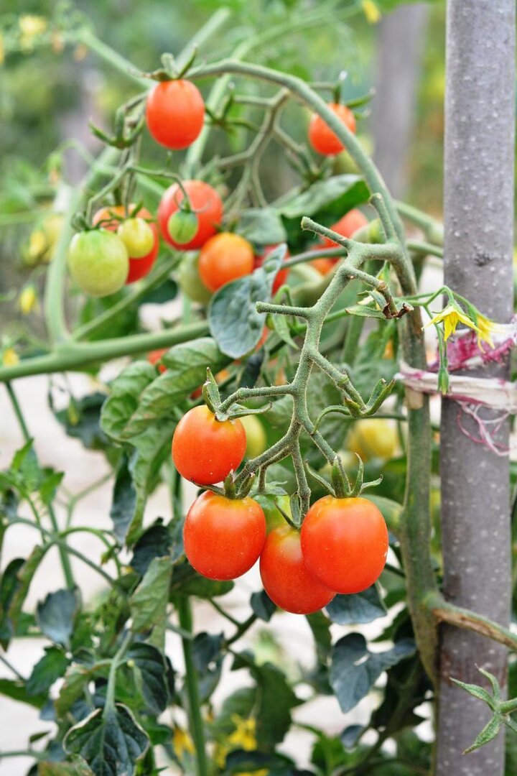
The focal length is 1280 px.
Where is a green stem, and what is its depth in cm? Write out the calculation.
Position in the image: (50, 510)
Edges: (8, 382), (72, 588)
Span in pixels = sqrt((72 - 8)**2 + (588 - 382)**2) = 216 px
True span ~ 13.6 cm
Depth = focal length * true span / span in pixels = 1280 * 13.6 / 216 = 80.6 cm
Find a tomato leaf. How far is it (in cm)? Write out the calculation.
Position in the image: (242, 307)
Edges: (221, 349), (282, 244)
Span in pixels = sqrt((282 - 221)**2 + (349 - 244)**2) = 121 px
True span ~ 6.2 cm
Depth = focal length * true span / span in pixels = 1280 * 6.2 / 121 = 65.6 cm
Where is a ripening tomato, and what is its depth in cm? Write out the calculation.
Position in the image: (344, 542)
Edges: (332, 496), (357, 592)
Span in pixels = sqrt((357 - 332)**2 + (592 - 496)**2) = 99 px
True span ~ 4.0 cm
Depth = focal length * true span / span in pixels = 1280 * 4.0 / 99 = 51.7 cm
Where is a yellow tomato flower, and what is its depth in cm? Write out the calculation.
Position in the image: (452, 320)
Edges: (431, 318), (474, 322)
Span in pixels = sqrt((474 - 431)**2 + (322 - 318)**2) = 43 px
True span ~ 1.9 cm
Depth = focal length * true span / span in pixels = 1280 * 1.9 / 43 = 56.6 cm
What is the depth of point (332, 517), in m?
0.517
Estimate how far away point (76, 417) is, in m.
0.832
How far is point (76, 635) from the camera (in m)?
0.719
